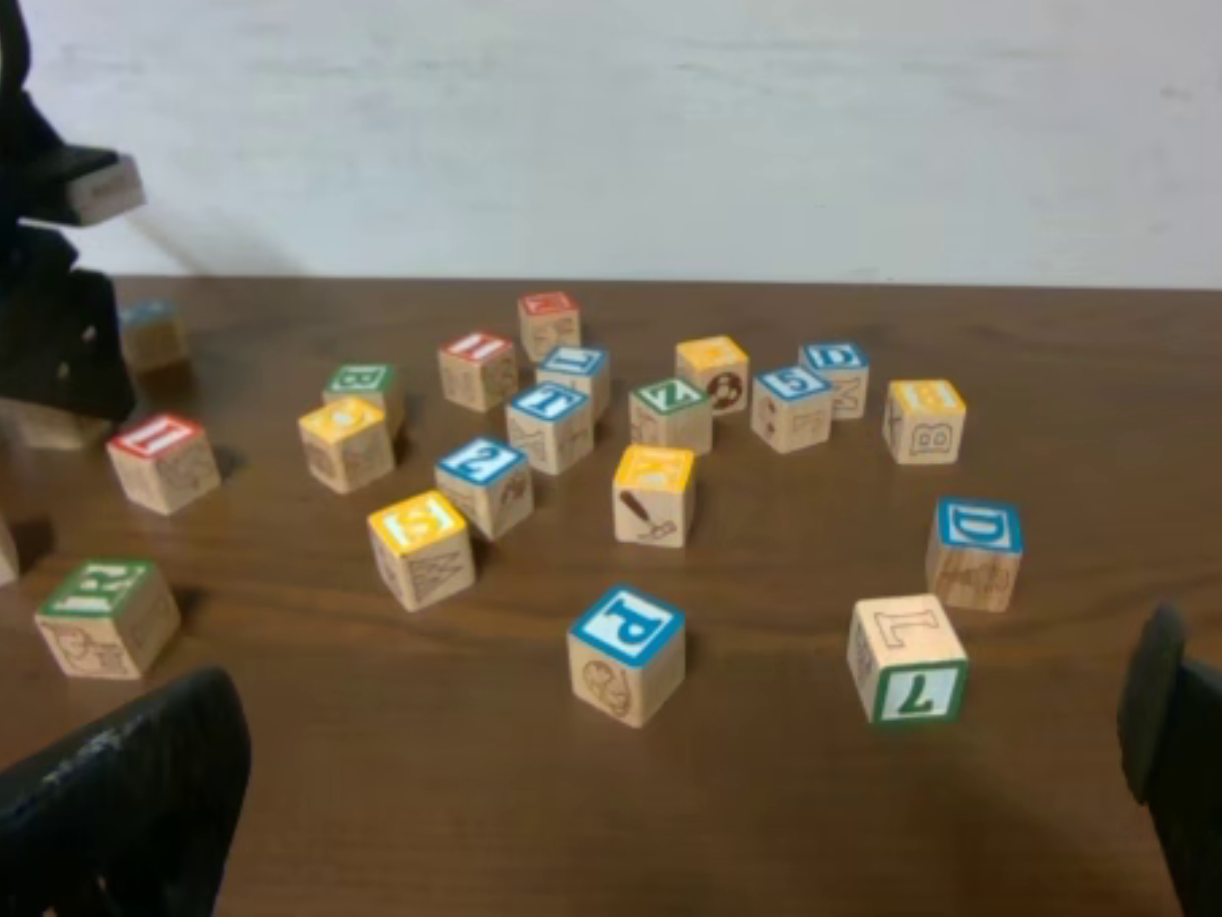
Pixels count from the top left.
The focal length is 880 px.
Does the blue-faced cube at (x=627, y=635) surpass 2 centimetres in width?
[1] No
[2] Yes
2

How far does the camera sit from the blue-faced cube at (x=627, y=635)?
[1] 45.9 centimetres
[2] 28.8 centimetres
2

